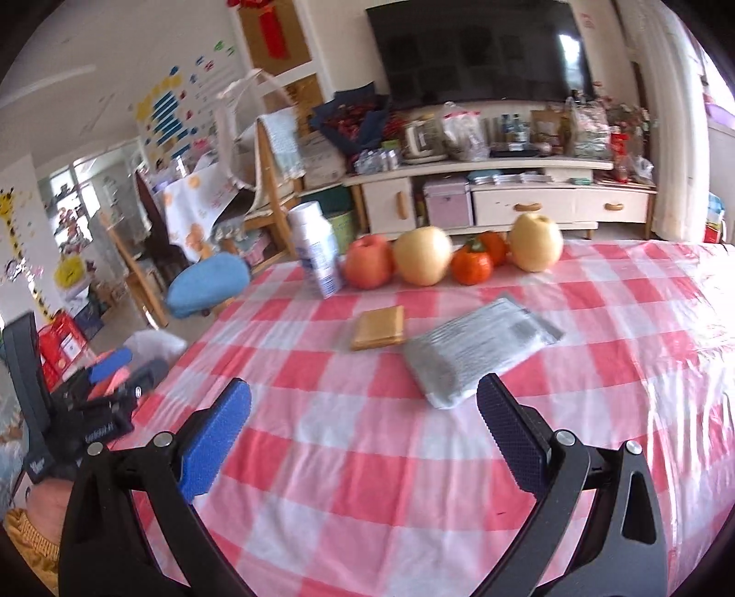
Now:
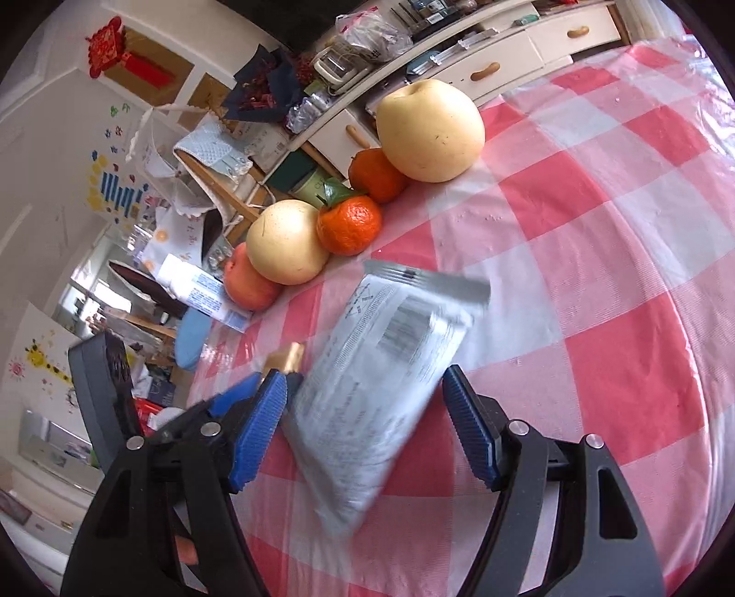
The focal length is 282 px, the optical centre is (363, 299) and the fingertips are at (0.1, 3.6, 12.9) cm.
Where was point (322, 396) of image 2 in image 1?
[463, 335]
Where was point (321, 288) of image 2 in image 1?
[436, 293]
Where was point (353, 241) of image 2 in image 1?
[477, 277]
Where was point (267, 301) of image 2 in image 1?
[376, 284]
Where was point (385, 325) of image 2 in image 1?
[514, 322]
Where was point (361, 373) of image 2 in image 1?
[497, 334]
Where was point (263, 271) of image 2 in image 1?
[402, 262]
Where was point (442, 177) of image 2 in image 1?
[530, 269]
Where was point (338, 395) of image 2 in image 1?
[477, 338]
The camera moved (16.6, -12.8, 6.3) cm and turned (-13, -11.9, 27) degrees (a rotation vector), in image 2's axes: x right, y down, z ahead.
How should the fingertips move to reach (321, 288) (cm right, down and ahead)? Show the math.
Match in image 1: (436, 293)
Lens distortion: small
With the camera's turn undone = (436, 293) rotated by (13, 11.9, -27) degrees = (478, 175)
Parallax in x = 478 - 321 = 157 px
Pixels from centre = 478 - 363 = 115 px
Depth = (focal length · move right - pixels from centre · move ahead) / parallax = (282 · 16.6 - 115 · 6.3) / 157 = (4681.2 - 724.5) / 157 = 3956.7 / 157 = 25.2 cm
Right of the camera = (x - centre x) · depth / focal length = (321 - 363) · 25.2 / 282 = -3.8 cm
Down from the camera = (y - centre y) · depth / focal length = (288 - 299) · 25.2 / 282 = -1.0 cm
Offset = (right, down, depth) - fingertips = (-3.8, -1.0, 25.2) - (0.1, 3.6, 12.9) = (-3.9, -4.6, 12.3) cm
Would the fingertips close on that exact spot? no
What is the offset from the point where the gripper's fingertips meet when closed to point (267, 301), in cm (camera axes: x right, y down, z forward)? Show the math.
Match in image 1: (376, 284)
Lens distortion: small
With the camera's turn undone = (376, 284) rotated by (13, 11.9, -27) degrees = (411, 200)
Parallax in x = 411 - 267 = 144 px
Pixels from centre = 411 - 363 = 48 px
Depth = (focal length · move right - pixels from centre · move ahead) / parallax = (282 · 16.6 - 48 · 6.3) / 144 = (4681.2 - 302.4) / 144 = 4378.8 / 144 = 30.4 cm
Right of the camera ≈ -10.7 cm
Down from the camera ≈ 0.2 cm
Offset = (right, down, depth) - fingertips = (-10.7, 0.2, 30.4) - (0.1, 3.6, 12.9) = (-10.8, -3.4, 17.5) cm
Would the fingertips close on that exact spot? no
